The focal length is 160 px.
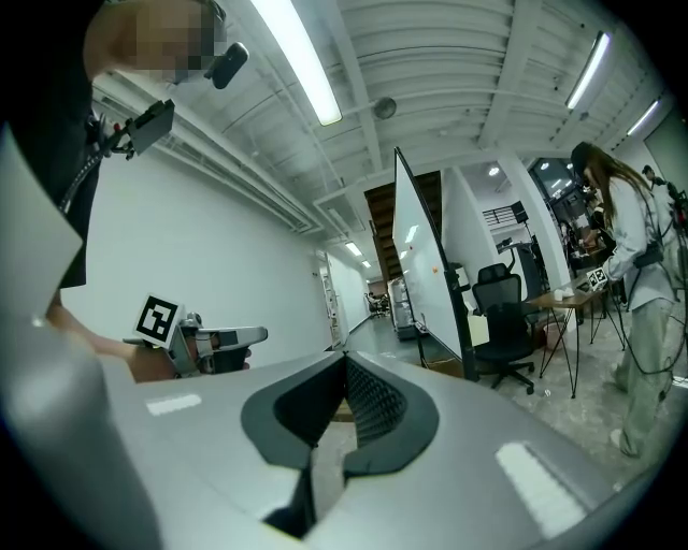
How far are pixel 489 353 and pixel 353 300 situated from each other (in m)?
3.503

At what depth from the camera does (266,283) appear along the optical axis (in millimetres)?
1842

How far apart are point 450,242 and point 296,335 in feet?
9.763

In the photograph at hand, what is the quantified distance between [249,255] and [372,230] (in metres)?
2.502

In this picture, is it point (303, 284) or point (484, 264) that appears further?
point (303, 284)

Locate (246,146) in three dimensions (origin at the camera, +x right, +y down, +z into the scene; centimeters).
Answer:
(-101.8, -131.1, 126.4)

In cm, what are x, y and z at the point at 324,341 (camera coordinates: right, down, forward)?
(-37.4, 116.9, 268.3)

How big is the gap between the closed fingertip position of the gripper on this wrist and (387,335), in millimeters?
3230

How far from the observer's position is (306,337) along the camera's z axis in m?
2.273

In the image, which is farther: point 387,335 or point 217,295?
point 387,335

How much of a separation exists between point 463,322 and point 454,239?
2626mm

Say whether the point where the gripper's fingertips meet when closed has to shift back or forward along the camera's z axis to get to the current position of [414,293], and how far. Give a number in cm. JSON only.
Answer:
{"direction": "forward", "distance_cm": 111.1}

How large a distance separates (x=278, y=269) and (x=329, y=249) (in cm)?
184.3

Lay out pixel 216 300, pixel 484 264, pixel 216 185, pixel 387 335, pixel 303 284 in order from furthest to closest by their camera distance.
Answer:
pixel 387 335
pixel 303 284
pixel 484 264
pixel 216 185
pixel 216 300

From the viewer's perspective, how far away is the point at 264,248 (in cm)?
196.5

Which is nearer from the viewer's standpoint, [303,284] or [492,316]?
[492,316]

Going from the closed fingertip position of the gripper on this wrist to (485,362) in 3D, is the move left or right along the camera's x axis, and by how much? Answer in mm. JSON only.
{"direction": "right", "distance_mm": 1244}

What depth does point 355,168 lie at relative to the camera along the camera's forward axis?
1.973m

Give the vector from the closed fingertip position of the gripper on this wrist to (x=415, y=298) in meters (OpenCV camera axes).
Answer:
(0.555, 0.139, 1.106)

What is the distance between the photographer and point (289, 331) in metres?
1.984

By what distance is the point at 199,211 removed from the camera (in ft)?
3.851

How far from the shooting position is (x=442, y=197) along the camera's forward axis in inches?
94.99

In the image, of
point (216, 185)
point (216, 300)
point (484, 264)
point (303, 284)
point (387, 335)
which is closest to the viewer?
point (216, 300)

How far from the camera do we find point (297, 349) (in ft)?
6.579

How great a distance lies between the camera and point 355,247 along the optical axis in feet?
12.939

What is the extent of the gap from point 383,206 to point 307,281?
1767mm

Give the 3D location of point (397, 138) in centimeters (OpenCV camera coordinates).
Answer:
(60.6, -160.1, 153.7)
